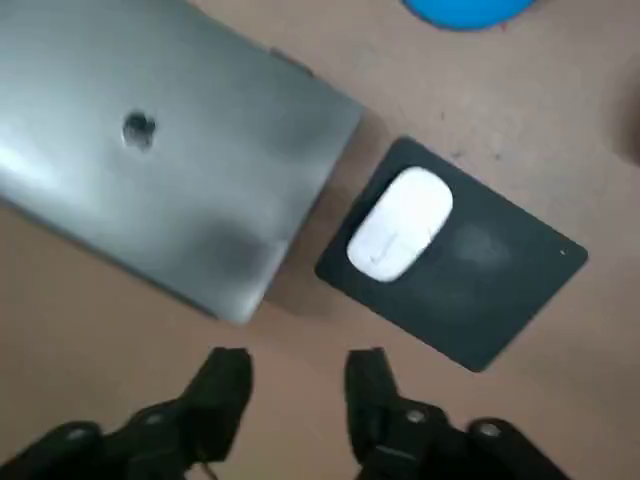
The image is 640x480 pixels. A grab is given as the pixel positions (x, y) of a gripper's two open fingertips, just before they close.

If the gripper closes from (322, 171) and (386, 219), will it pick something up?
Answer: No

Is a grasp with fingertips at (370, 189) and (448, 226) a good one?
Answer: Yes

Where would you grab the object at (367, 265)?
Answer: [[363, 200], [433, 246]]

